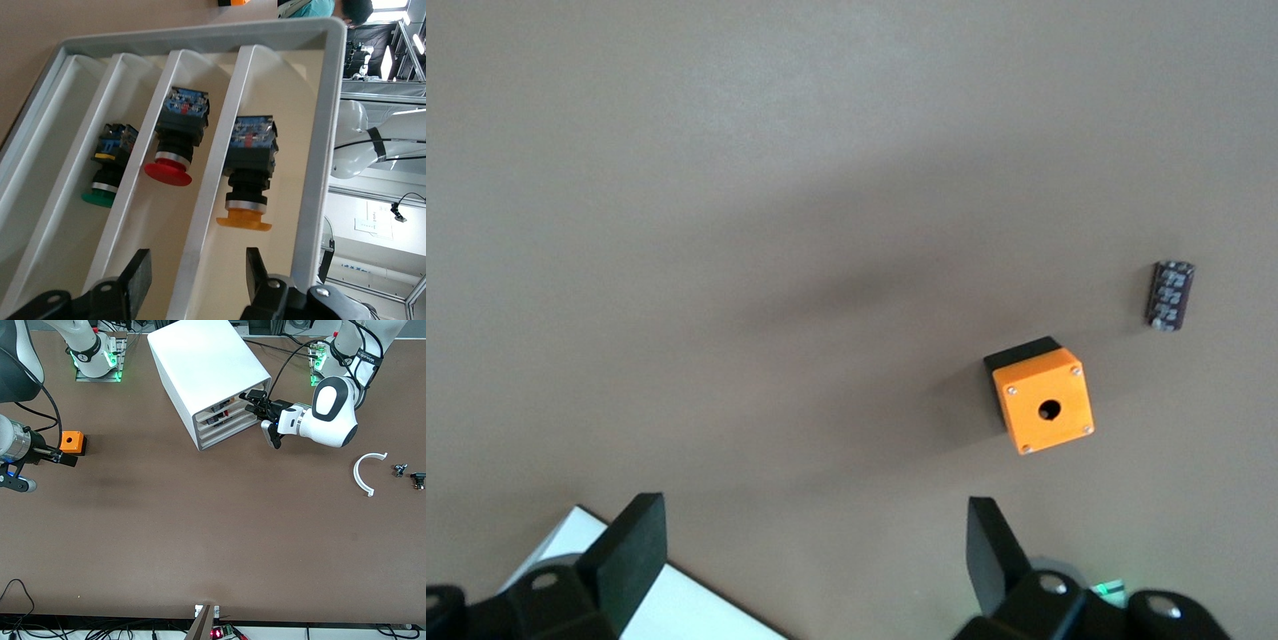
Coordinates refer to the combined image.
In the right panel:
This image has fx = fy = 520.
Operator: For this image, determine the depth of the cube located at column 1041, row 399. Roughly is fine.
Robot: 463 mm
Operator: For this image, determine the depth of the small black block located at column 1169, row 295. Roughly is fine.
Robot: 476 mm
Operator: Taking depth into account, what's the distance between the cube located at column 1041, row 399 and the small black block located at column 1169, row 295? Roughly is fine.
Robot: 157 mm
